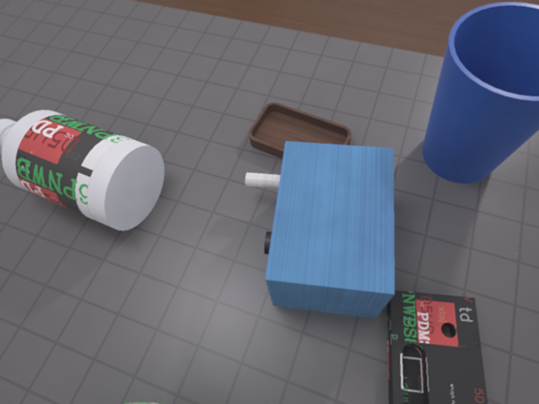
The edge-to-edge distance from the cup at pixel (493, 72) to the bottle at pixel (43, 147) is 20.8 cm.
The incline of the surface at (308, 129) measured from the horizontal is 0°.
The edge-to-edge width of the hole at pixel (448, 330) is 1.0 cm.
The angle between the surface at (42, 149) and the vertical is 73°.
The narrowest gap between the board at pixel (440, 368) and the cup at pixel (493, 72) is 9.5 cm.
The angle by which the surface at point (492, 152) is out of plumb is 7°.
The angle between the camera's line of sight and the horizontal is 62°.
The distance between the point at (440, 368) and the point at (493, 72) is 21.3 cm.
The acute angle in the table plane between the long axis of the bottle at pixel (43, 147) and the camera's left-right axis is 24°.
